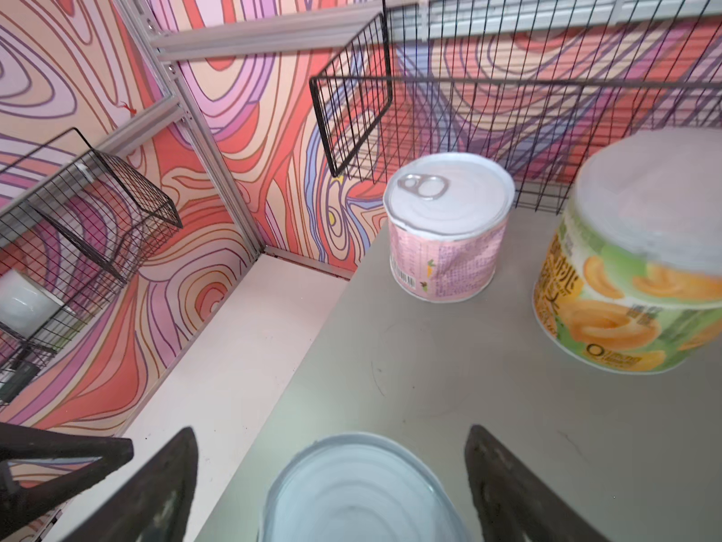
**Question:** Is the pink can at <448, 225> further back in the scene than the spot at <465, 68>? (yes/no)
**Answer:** No.

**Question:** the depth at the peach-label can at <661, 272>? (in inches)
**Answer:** 5.1 inches or so.

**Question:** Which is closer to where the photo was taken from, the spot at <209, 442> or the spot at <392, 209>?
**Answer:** The spot at <392, 209>.

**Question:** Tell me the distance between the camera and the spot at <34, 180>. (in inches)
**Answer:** 15.5 inches from the camera.

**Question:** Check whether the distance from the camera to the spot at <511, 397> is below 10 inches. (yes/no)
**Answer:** Yes.

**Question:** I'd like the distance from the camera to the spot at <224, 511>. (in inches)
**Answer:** About 6.2 inches.

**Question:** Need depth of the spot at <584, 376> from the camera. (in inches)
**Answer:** Its depth is about 7.1 inches.

